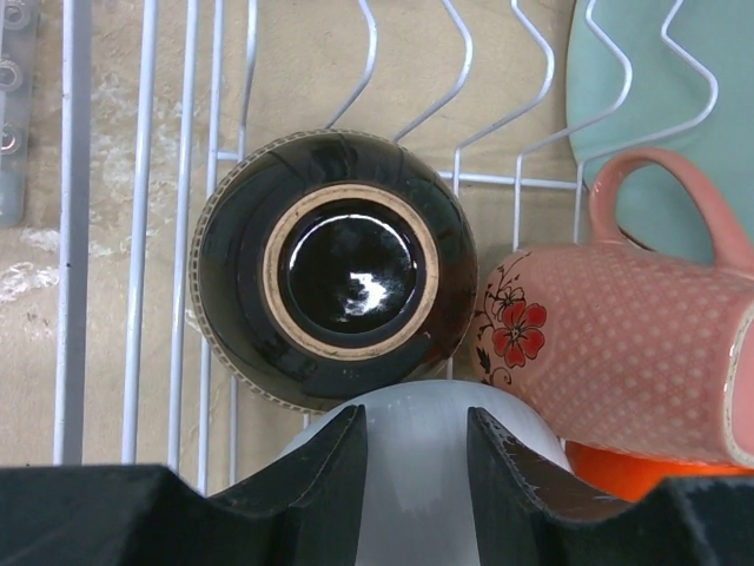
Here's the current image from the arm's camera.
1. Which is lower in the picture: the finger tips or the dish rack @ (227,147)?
In the picture, the finger tips appear lower than the dish rack @ (227,147).
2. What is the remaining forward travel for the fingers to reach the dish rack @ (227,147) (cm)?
The dish rack @ (227,147): 12.8 centimetres.
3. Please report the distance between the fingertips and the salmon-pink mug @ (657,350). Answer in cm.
Something like 7.0 centimetres.
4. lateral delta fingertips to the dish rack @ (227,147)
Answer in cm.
About 8.5 centimetres to the left.
